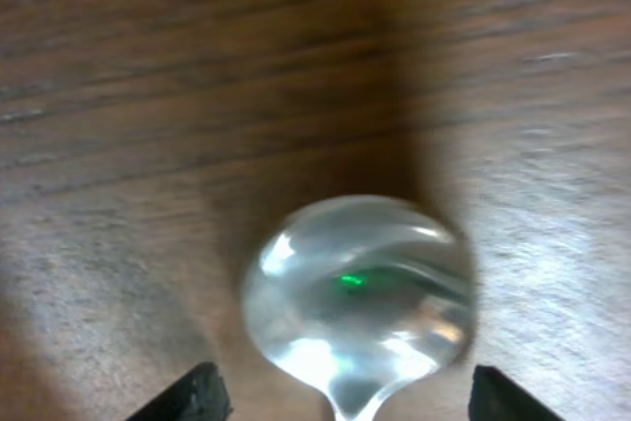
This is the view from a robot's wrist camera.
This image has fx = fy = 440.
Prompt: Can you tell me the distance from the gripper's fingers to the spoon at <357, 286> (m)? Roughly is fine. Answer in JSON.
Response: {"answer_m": 0.03}

